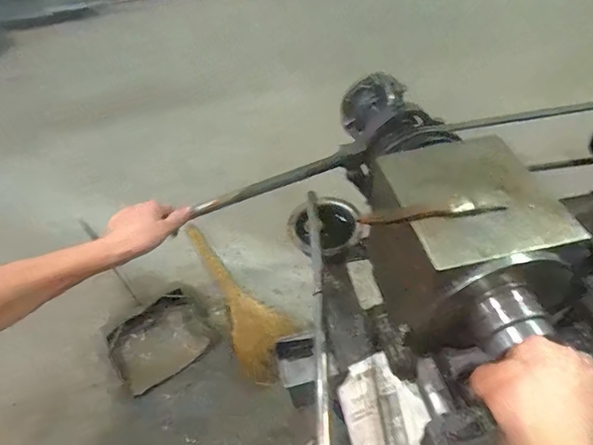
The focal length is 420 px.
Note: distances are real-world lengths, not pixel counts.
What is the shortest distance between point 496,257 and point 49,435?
1496 mm

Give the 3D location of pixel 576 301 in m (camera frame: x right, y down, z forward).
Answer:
(0.405, 0.115, 0.613)

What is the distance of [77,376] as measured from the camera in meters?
1.432

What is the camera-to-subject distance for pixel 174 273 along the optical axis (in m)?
1.649

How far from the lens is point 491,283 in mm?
423

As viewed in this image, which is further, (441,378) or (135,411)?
(135,411)

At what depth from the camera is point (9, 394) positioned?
4.535ft

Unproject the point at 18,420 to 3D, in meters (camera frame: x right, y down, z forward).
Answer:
(-0.890, 0.632, 1.359)

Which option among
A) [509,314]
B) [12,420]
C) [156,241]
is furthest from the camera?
[12,420]

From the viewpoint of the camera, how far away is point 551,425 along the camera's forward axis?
299mm

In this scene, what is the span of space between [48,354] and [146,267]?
1.397 feet

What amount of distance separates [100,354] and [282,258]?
0.732 m

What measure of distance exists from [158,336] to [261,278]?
42.7 cm

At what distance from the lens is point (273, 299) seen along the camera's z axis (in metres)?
1.618

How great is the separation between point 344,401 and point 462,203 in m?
0.365

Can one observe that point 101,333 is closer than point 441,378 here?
No

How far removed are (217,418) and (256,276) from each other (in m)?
0.529

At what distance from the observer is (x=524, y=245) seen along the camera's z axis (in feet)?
1.325

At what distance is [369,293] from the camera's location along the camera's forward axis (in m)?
0.717

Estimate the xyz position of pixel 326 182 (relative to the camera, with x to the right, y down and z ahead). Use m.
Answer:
(0.120, -0.156, 1.682)

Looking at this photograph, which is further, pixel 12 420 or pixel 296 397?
pixel 12 420

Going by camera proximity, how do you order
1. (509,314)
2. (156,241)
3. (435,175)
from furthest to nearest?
(156,241)
(435,175)
(509,314)

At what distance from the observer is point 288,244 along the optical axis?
1.707m
